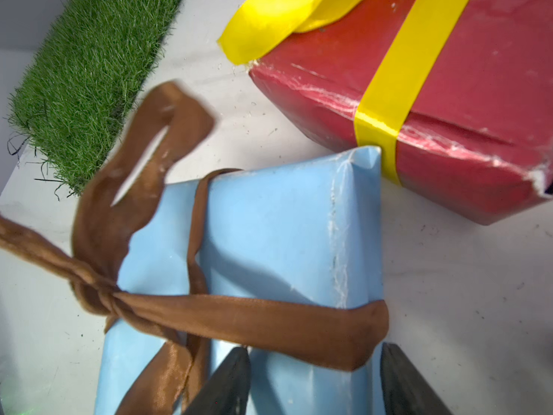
The direction the dark red box @ (515, 107) must move sideways to be horizontally centred in the image is left.
In this photo, the way the dark red box @ (515, 107) must go, left or right, to reach the brown ribbon @ (333, 338) is left.
Sliding the brown ribbon @ (333, 338) over to the dark red box @ (515, 107) would move it in the image in this vertical direction: up.
